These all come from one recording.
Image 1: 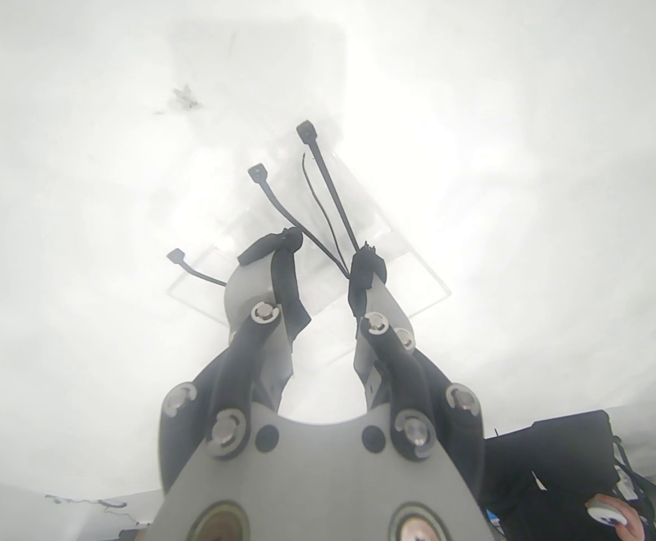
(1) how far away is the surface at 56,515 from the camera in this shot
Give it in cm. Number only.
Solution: 299.1
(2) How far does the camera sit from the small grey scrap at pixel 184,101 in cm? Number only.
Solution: 10.4
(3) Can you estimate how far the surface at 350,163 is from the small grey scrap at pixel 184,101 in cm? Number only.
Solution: 7.8
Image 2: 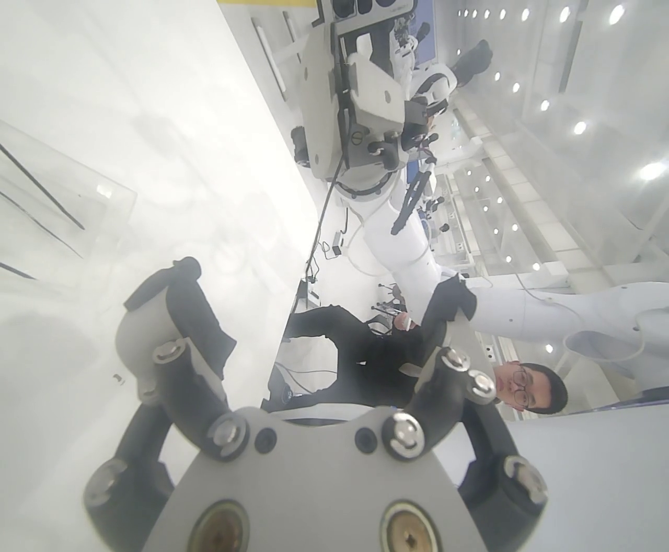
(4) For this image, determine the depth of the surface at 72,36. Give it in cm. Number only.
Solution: 21.0
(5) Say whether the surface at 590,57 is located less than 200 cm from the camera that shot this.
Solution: No.
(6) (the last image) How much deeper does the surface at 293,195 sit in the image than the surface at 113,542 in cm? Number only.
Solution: 48.4
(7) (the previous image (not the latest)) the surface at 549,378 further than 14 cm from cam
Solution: Yes.
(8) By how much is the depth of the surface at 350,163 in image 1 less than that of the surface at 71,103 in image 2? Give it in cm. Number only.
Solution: 8.2
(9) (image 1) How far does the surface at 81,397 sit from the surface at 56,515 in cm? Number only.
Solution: 492.9
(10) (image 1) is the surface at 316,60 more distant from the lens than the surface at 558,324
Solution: No.
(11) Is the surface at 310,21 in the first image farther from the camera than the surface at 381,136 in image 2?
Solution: No.
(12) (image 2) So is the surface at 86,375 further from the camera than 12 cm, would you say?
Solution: Yes.
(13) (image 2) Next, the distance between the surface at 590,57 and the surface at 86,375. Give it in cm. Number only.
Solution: 685.3
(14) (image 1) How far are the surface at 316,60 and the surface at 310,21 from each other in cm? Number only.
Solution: 1.2
